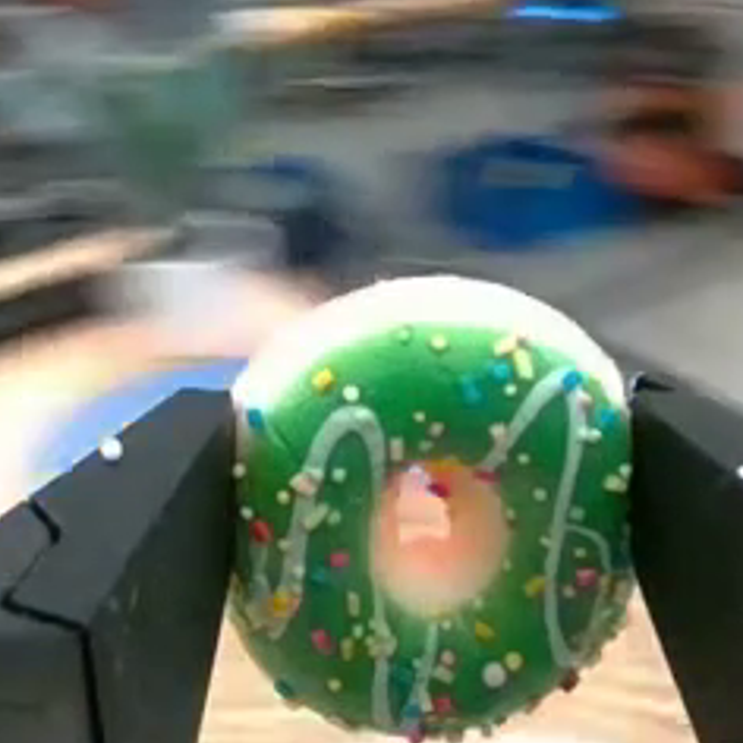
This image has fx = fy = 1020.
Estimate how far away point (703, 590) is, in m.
0.085
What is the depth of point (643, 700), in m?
0.399
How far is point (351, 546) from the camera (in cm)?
9.2
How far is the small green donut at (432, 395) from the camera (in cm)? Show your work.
Actual size ≈ 4.2 cm
Edges: (432, 278), (432, 735)
Apparent size = 735 − 278 = 457 px
Distance = focal length × actual size ÷ apparent size = 1020 × 4.2 ÷ 457 = 9.4 cm
